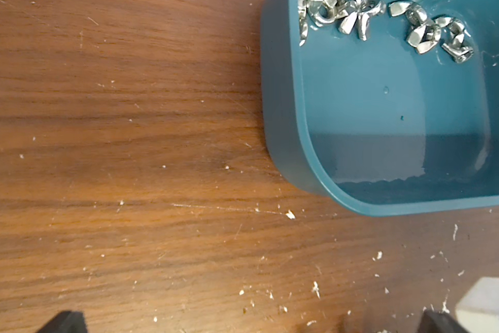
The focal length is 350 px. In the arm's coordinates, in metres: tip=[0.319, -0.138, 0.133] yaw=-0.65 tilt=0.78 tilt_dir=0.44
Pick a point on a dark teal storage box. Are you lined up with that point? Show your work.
Dark teal storage box: pixel (422, 118)
Spot straight below the gripper: (164, 256)
Gap right in the image ≈ 0.208 m
Gap up in the image ≈ 0.092 m
Image right, in the arm's axes = (cos(yaw), sin(yaw)) = (cos(-0.65), sin(-0.65)) = (0.796, -0.605)
Image up, in the arm's axes = (-sin(yaw), cos(yaw)) = (0.605, 0.796)
Move = gap right × image right + gap up × image up = 0.208 × (0.796, -0.605) + 0.092 × (0.605, 0.796) = (0.221, -0.053) m
Target = tip + move = (0.319, -0.138) + (0.221, -0.053) = (0.540, -0.191) m
Distance to move = √(0.221² + (-0.053)²) = 0.227 m
Lined up (within 0.02 m)? 0.227 ≥ 0.02, so no
